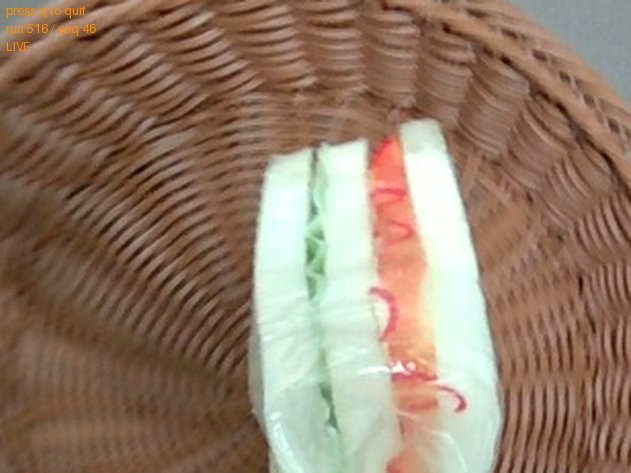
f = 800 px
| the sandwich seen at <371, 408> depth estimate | 17.2 cm |
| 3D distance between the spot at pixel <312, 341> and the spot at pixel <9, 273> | 15.8 cm |
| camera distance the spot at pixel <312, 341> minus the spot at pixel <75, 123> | -10.0 cm |
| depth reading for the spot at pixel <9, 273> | 30.4 cm |
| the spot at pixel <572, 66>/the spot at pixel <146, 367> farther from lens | The spot at pixel <146, 367> |
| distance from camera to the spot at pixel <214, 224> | 30.1 cm |
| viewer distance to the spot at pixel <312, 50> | 27.8 cm |
